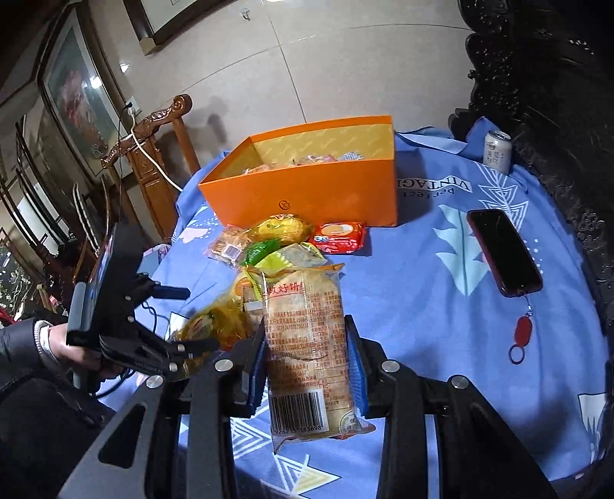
<question>Quick one: depth of pixel (x=443, y=339)?</question>
<answer>Around 212 mm</answer>
<question>How far do you reckon pixel (x=443, y=339) is from pixel (x=246, y=259)?</question>
<answer>Around 280 mm</answer>
<question>Work out how far pixel (x=349, y=200) is from the camera's viewpoint.</question>
<answer>Around 323 mm</answer>
